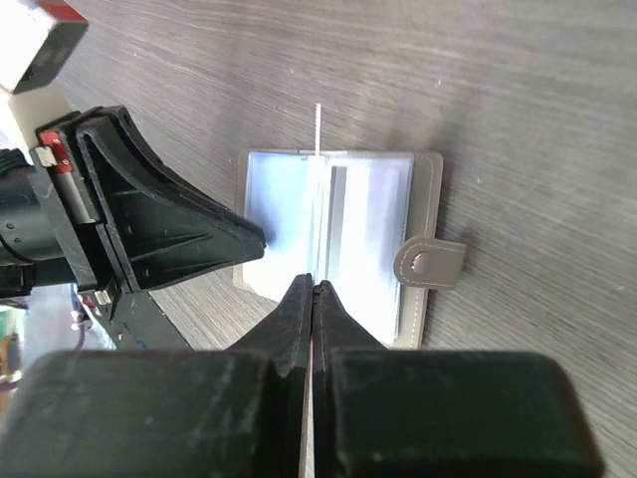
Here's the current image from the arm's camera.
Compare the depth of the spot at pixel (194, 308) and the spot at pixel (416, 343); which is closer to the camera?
The spot at pixel (416, 343) sits closer.
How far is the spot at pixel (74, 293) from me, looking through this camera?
Looks like 558 millimeters.
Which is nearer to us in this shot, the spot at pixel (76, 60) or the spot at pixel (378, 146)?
Going with the spot at pixel (378, 146).
